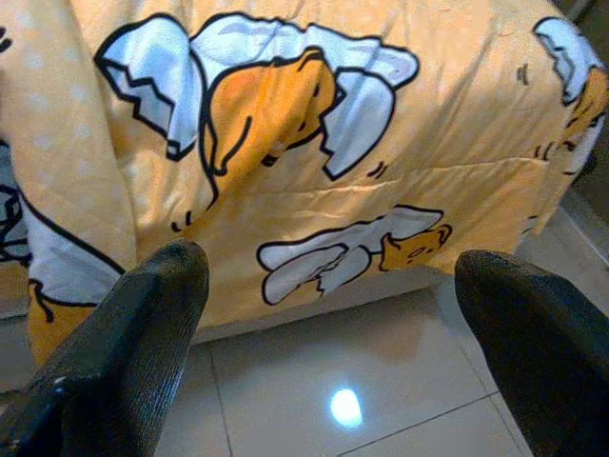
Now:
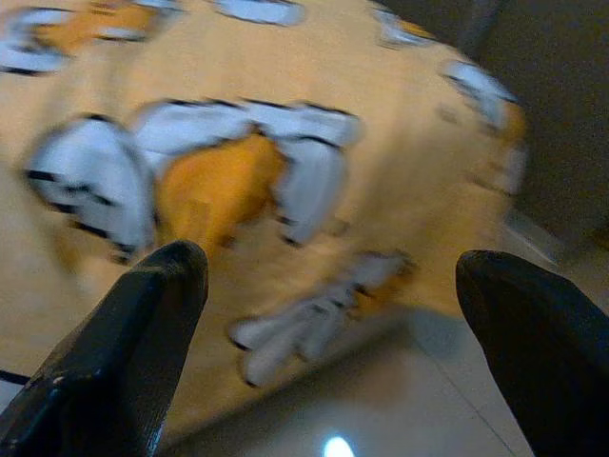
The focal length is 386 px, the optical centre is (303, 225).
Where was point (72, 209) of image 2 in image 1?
[133, 100]
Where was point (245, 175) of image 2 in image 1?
[294, 97]
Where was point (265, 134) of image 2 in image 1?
[321, 60]
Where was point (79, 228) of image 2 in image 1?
[137, 119]
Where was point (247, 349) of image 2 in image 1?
[271, 268]
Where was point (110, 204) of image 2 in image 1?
[167, 101]
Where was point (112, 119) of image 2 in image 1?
[184, 22]
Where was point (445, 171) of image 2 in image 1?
[503, 135]
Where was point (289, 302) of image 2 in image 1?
[317, 232]
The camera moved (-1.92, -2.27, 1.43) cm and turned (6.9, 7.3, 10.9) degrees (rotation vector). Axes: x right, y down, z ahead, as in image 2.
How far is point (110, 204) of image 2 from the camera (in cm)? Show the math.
Match in image 1: (167, 101)
Lens distortion: small
With the camera's turn undone = (167, 101) rotated by (-6.9, -7.3, -10.9) degrees = (96, 178)
Parallax in y = 178 − 204 = -26 px
Pixels from centre = 178 − 225 = -47 px
Depth = (focal length × move down − pixels from centre × move ahead) ÷ parallax = (386 × (-2.27) − (-47) × 1.43) ÷ (-26) = (-876.22 − (-67.21)) ÷ (-26) = -809.01 ÷ (-26) = 31.1 cm
